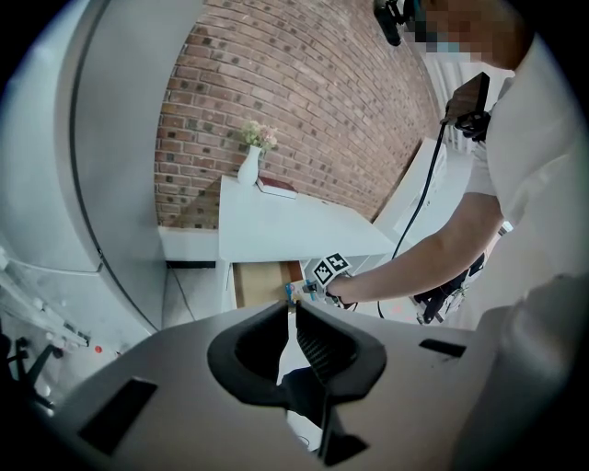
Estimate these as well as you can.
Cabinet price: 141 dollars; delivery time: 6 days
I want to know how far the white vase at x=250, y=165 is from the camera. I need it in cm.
68.6 centimetres.
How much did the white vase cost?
The photo can't tell me what the vase cost.
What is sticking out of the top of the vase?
A bunch of flowers.
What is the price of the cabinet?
141 dollars
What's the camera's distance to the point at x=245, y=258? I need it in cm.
34.8 centimetres.
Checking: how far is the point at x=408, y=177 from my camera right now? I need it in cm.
146.3 centimetres.
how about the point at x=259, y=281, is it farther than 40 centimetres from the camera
Yep.
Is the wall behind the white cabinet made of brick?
Yes, it's brick.
